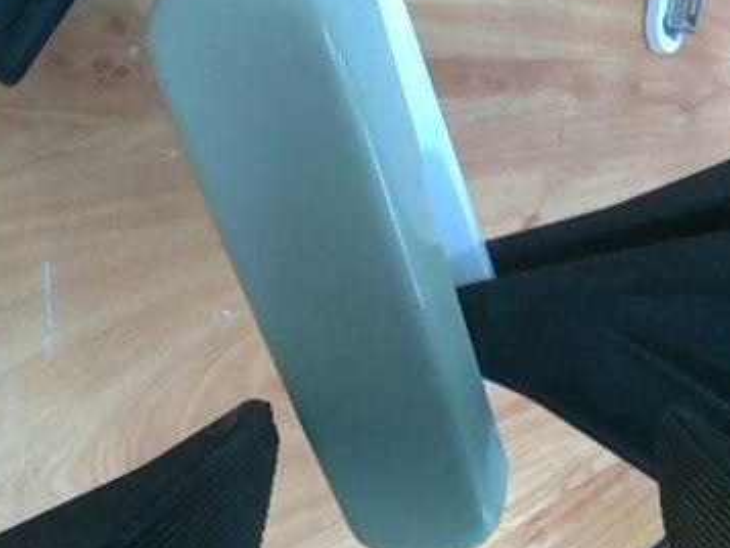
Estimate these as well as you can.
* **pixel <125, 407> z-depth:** 0.245 m
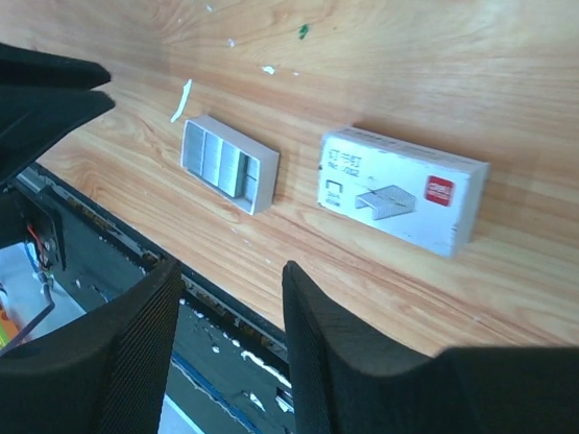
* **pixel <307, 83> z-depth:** 0.186 m
